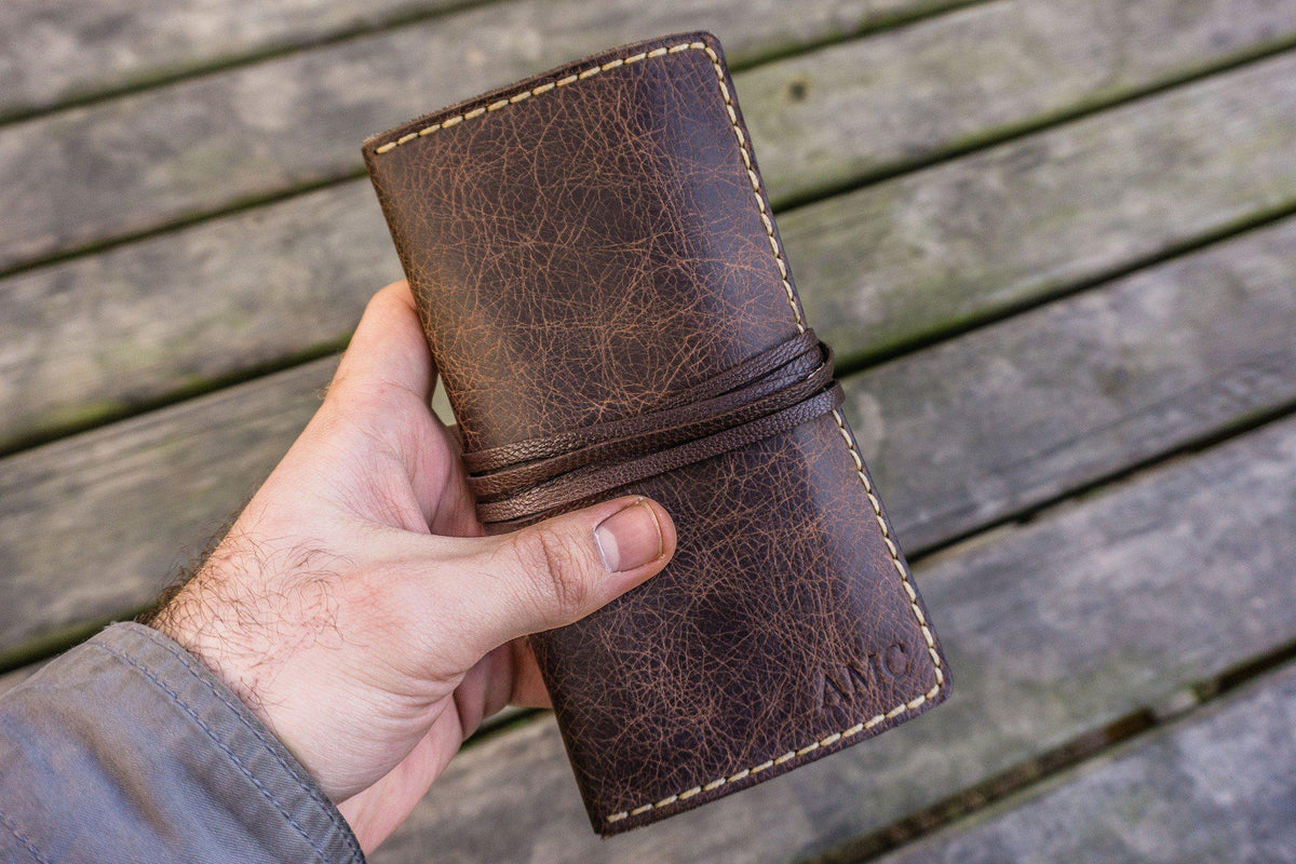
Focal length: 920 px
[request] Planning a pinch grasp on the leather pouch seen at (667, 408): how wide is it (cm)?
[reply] around 9 centimeters
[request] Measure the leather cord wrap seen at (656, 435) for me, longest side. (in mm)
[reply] around 90 millimeters
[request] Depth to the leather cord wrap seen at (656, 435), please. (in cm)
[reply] around 22 centimeters
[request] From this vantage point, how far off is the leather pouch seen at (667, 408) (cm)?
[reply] around 22 centimeters
